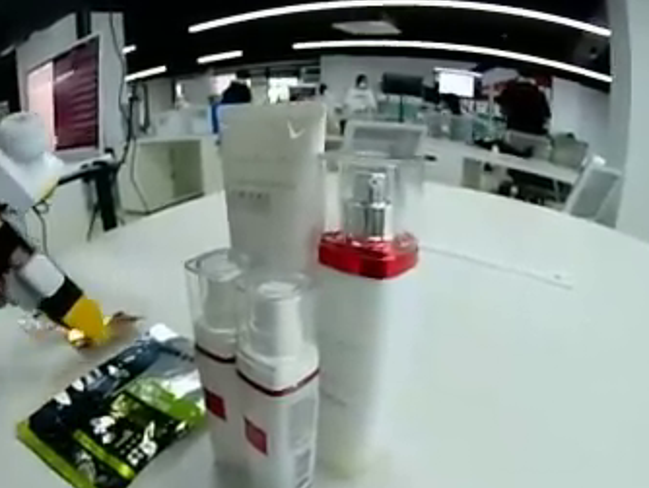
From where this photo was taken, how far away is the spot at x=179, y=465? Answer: 20.0 cm
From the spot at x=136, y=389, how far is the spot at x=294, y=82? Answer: 555.3 cm
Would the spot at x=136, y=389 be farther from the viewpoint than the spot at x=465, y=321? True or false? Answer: false
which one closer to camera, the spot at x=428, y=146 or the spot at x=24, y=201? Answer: the spot at x=24, y=201
